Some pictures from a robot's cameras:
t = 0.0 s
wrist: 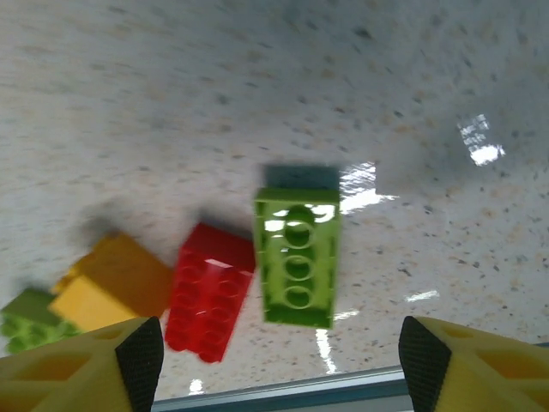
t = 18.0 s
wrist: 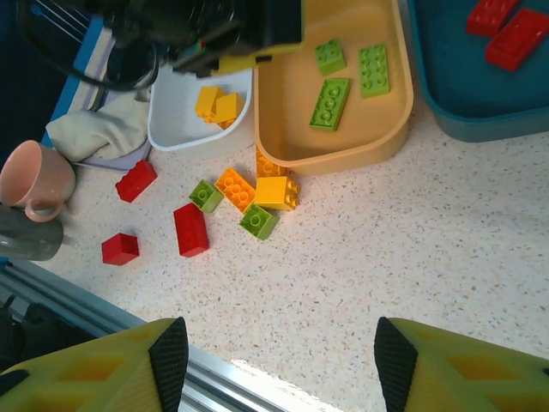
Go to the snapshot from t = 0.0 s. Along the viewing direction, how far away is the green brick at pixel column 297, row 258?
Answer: The camera is 136 millimetres from the green brick at pixel column 297, row 258.
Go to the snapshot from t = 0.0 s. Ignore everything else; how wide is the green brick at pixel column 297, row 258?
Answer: roughly 31 millimetres
